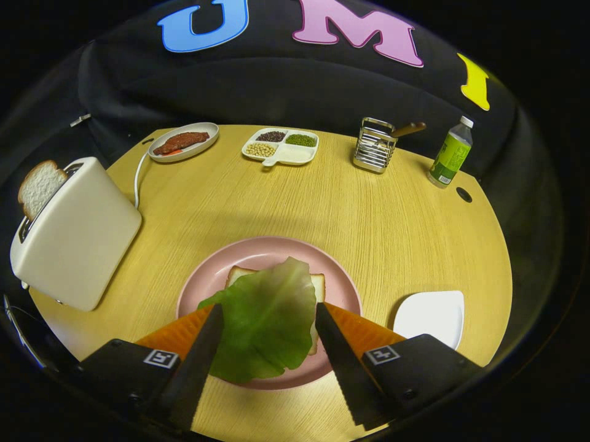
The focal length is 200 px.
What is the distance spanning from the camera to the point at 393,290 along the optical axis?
0.235 metres

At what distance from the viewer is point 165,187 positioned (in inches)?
14.03

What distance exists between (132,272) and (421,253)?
1.496ft

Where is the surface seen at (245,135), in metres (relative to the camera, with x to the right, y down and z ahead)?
(-0.137, -0.290, 0.527)

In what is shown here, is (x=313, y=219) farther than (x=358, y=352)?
Yes

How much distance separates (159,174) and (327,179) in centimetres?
38.5

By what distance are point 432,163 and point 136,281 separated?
0.777 m

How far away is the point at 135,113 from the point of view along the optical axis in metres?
0.521

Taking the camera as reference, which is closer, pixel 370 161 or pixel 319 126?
pixel 370 161

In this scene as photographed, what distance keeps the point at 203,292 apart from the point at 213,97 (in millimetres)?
658

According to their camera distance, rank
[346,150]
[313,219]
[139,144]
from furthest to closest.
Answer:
[139,144] → [346,150] → [313,219]

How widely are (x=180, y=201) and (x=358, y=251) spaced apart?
1.044ft

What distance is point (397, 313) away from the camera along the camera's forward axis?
20.7 cm

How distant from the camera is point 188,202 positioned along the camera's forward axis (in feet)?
1.071

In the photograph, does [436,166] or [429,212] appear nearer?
[429,212]

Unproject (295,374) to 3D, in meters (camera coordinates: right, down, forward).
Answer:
(0.008, 0.184, 0.153)

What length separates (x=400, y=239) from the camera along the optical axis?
0.296 m

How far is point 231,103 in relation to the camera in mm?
524

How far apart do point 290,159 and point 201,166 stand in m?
0.201

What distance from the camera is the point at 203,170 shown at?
398 mm

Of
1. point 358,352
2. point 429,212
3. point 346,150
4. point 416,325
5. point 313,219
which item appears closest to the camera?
point 358,352

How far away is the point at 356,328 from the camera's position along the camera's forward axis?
101 millimetres

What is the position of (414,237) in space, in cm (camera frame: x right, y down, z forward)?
(20.6, 2.9, 30.1)
